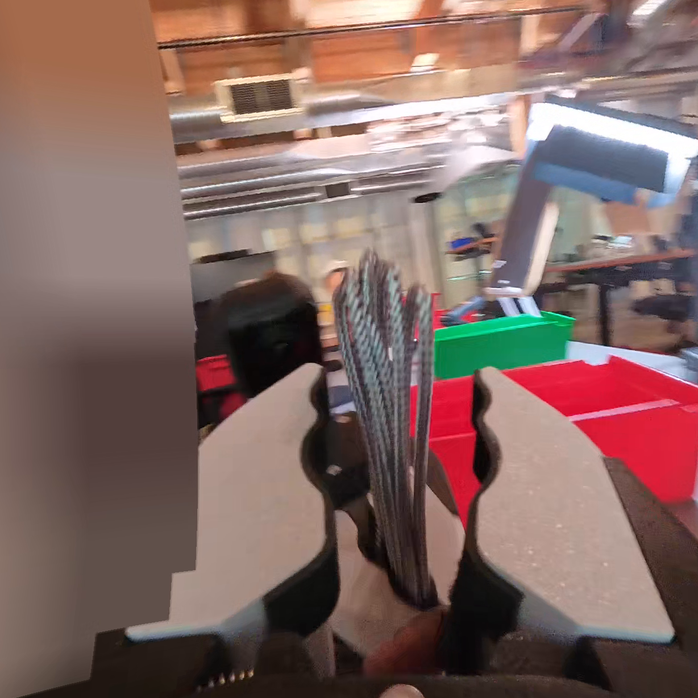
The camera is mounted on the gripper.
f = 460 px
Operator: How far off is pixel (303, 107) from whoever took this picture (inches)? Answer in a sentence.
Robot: That's 182.0 inches.
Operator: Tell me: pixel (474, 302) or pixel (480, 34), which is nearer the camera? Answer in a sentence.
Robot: Pretty sure it's pixel (474, 302).
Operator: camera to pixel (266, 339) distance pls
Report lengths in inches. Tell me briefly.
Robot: Estimated at 7.9 inches.
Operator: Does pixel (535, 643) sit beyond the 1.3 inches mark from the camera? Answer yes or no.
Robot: Yes.
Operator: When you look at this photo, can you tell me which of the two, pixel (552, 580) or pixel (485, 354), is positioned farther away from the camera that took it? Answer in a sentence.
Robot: Pixel (485, 354) is further away.
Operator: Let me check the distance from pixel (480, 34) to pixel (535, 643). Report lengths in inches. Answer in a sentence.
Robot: It comes to 237.9 inches.
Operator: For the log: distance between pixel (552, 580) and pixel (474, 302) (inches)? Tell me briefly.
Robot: Straight line: 45.4 inches.
